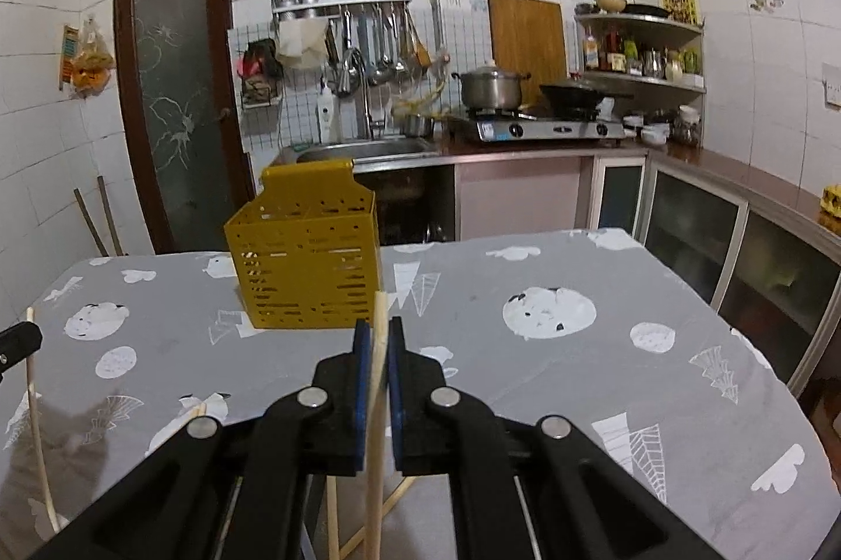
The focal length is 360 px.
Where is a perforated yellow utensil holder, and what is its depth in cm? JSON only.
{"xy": [302, 244], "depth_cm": 34.4}
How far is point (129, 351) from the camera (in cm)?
34.0
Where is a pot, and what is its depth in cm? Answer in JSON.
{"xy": [492, 89], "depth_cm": 121.1}
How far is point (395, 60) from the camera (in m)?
1.43
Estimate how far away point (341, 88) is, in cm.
143.6
